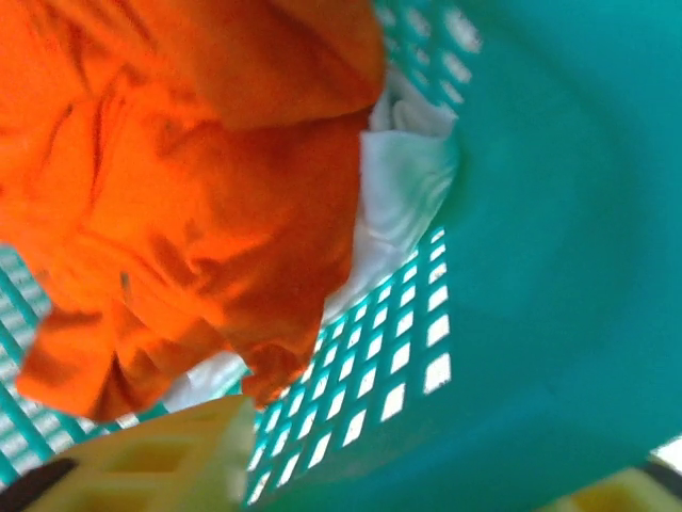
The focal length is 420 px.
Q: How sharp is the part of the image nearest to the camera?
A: The nearest part of the image is noticeably blurred.
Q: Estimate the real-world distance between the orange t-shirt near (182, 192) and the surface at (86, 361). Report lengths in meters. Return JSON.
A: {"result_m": 0.094}
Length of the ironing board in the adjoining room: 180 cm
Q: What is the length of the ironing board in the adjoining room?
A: The ironing board in the adjoining room is 180 cm long.
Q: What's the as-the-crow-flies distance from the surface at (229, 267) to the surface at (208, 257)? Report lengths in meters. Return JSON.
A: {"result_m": 0.008}
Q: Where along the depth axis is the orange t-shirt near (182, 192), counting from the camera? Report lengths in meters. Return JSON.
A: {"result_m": 0.125}
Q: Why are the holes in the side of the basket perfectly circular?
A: They are not circular; they are roughly four-sided.
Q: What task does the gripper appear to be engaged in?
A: It appears to be handling laundry in a basket.
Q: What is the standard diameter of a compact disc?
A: 120 millimetres
